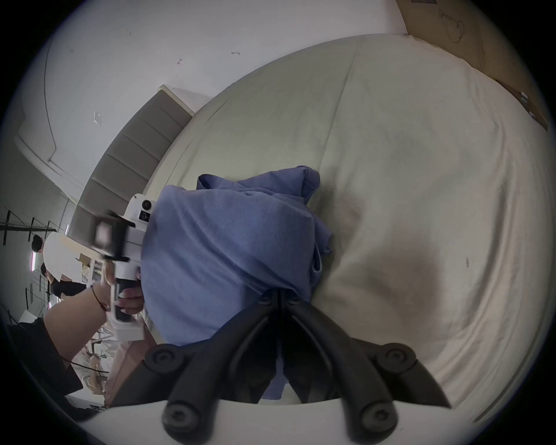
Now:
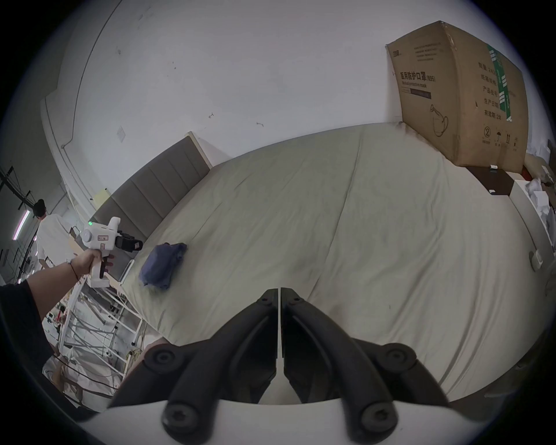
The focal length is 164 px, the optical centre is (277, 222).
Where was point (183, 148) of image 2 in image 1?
[157, 103]
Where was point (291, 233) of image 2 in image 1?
[265, 139]
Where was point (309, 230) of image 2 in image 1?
[293, 128]
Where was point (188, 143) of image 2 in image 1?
[162, 97]
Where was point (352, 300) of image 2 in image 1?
[392, 249]
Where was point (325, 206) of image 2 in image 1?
[317, 96]
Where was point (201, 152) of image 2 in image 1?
[179, 102]
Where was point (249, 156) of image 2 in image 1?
[230, 88]
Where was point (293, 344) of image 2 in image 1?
on the gripper
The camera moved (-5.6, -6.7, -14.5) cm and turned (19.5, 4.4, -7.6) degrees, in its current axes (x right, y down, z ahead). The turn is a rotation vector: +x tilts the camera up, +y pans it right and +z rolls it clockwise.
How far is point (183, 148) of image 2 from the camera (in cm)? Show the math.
In image 1: (157, 103)
Lens distortion: too large to triangulate
Depth by eye ~ 105.7 cm
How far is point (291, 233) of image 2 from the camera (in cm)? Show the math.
In image 1: (265, 139)
Lens distortion: too large to triangulate
Depth by eye ~ 38.5 cm
